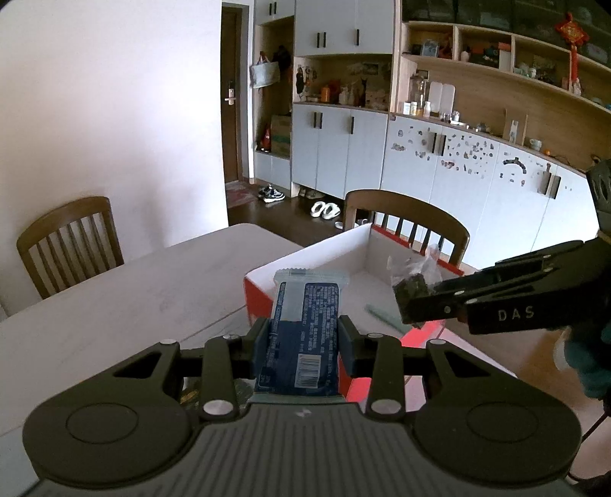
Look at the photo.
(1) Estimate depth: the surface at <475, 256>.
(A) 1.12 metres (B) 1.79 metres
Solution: (B)
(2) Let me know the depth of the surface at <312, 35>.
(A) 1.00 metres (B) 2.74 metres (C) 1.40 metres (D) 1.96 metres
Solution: (D)
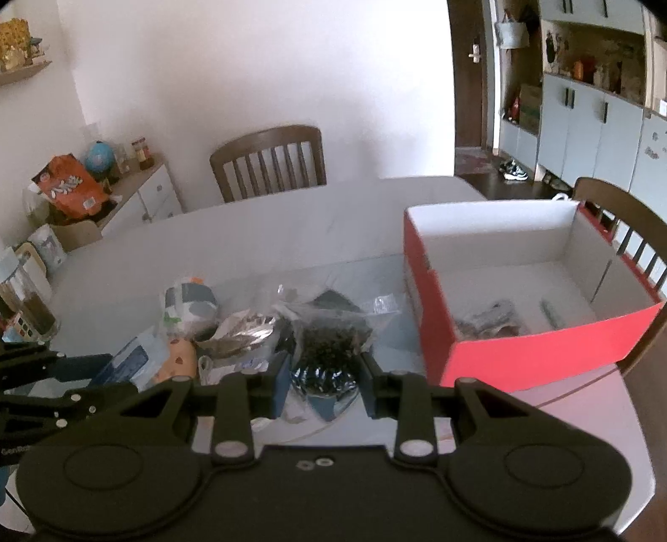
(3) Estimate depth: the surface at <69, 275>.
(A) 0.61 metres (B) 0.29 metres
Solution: (A)
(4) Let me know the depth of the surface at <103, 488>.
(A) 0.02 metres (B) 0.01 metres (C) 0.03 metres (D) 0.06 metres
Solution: (C)
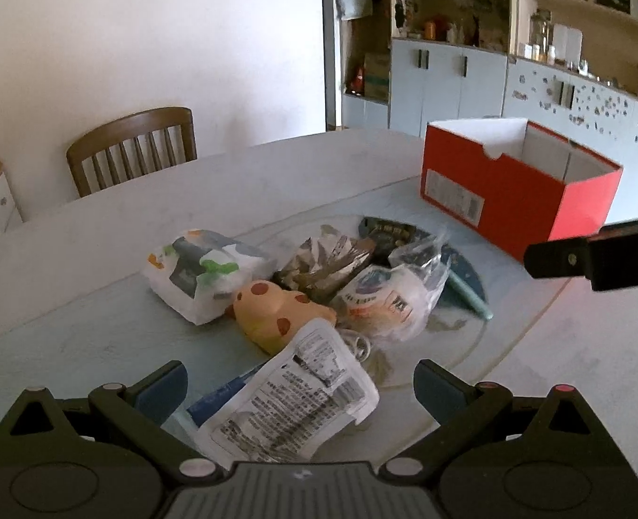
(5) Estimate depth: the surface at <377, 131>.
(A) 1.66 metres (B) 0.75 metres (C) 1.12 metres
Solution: (B)
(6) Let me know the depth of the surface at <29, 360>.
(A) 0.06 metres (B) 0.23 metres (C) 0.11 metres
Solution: (B)
